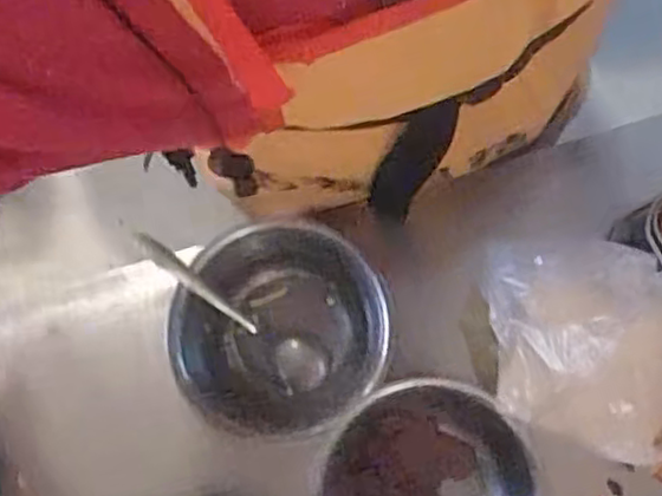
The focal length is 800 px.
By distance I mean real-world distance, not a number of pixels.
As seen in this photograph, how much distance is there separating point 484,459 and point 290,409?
0.451 ft

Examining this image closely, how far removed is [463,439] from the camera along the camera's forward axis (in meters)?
0.553

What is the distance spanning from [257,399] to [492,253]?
0.193 metres

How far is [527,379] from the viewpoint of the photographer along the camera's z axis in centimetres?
46.2

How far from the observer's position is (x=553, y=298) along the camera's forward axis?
43.9 centimetres

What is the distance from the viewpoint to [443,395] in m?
0.562

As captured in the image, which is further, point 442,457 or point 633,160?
point 633,160

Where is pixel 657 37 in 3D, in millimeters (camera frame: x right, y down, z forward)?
(265, -171, 617)

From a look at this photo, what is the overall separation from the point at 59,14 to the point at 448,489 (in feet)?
1.429

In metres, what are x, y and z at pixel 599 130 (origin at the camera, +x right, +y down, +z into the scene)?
(0.232, -0.102, 0.666)

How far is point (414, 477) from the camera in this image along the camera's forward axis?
553 millimetres

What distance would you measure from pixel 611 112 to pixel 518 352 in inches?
11.43

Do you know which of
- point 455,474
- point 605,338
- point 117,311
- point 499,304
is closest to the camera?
point 605,338

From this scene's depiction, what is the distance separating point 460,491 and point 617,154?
310 mm

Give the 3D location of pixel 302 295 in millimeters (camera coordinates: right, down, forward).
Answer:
(-20, 34, 577)

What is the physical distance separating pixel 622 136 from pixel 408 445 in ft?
1.030

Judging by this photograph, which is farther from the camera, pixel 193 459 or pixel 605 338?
pixel 193 459

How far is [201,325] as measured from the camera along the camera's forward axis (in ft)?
1.860

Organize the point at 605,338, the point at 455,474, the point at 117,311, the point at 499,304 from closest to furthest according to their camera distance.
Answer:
the point at 605,338 → the point at 499,304 → the point at 455,474 → the point at 117,311

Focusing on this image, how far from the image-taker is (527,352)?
0.463 metres

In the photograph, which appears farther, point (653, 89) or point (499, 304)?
point (653, 89)

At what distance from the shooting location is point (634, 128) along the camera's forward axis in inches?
25.22

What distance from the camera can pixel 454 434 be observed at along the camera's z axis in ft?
1.822
